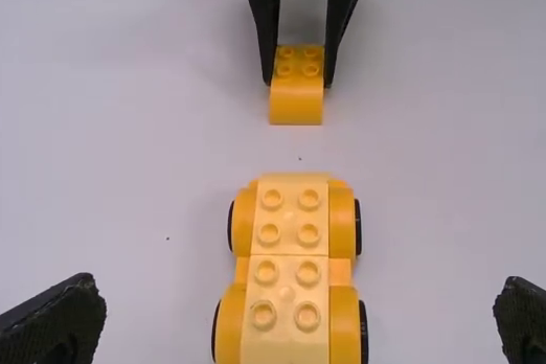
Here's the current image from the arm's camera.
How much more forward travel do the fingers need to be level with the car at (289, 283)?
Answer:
~4.7cm
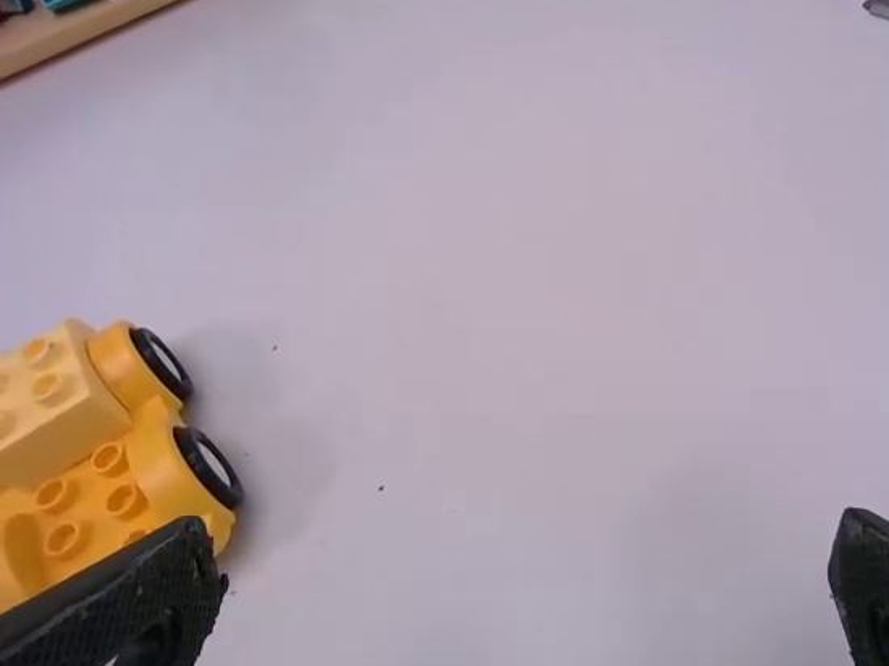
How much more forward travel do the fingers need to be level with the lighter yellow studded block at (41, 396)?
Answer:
~7.1cm
